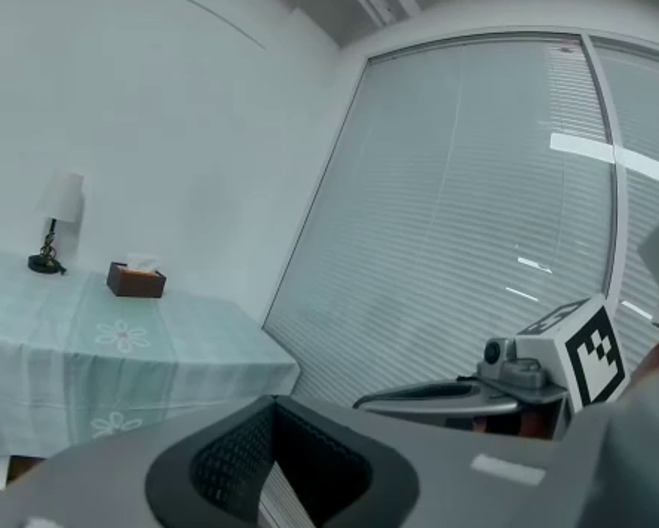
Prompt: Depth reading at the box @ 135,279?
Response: 63.4 centimetres

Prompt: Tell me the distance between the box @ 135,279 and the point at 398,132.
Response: 121.3 centimetres

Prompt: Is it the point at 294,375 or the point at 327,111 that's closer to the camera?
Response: the point at 294,375

